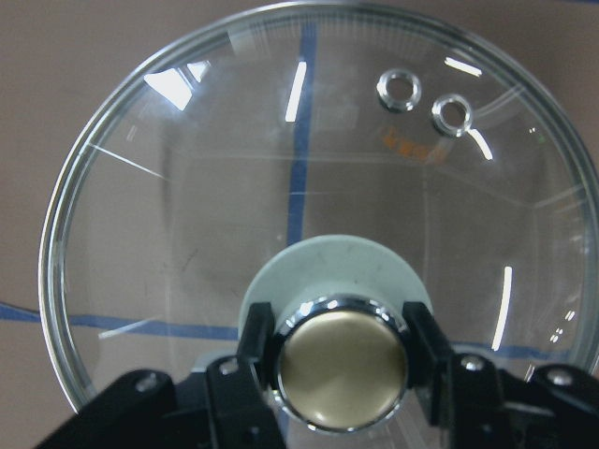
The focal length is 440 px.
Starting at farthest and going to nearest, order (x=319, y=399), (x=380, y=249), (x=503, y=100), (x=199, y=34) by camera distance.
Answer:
(x=503, y=100)
(x=199, y=34)
(x=380, y=249)
(x=319, y=399)

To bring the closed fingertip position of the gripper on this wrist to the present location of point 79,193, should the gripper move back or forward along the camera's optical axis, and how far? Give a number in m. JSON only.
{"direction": "forward", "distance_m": 0.024}

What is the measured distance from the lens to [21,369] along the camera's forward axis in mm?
326

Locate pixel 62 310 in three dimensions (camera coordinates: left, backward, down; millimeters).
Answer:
(105, -188, 38)

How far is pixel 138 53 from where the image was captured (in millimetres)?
283

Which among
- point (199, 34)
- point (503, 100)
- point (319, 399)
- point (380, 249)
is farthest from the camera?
point (503, 100)

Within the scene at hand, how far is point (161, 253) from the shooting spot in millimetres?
308

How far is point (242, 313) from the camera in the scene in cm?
15.5

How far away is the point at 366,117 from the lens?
0.28m

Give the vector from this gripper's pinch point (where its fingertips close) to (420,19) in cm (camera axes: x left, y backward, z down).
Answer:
(-3.6, -2.3, -12.4)

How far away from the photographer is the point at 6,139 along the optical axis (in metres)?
0.29

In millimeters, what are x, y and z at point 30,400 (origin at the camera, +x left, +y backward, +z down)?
(211, -332, 136)

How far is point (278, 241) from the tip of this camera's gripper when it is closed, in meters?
0.15

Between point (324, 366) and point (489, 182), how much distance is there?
203mm

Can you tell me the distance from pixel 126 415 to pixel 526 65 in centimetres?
30.4

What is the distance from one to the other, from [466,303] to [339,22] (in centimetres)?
21.0

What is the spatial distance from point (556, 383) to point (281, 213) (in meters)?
0.22

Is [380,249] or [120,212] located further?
[120,212]

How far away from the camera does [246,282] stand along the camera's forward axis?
0.31 m

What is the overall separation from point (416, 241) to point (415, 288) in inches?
6.21

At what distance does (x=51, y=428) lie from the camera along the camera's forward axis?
0.34 meters

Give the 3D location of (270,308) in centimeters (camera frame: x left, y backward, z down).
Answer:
(1.3, -14.8, 2.9)

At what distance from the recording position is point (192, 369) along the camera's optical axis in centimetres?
32.5

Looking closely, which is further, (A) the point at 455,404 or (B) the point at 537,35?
(B) the point at 537,35

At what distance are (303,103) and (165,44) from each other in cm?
9.9

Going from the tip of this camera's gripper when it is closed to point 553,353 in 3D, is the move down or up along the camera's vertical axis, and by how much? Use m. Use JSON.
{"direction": "down", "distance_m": 0.042}

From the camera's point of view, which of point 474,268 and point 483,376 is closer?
point 483,376
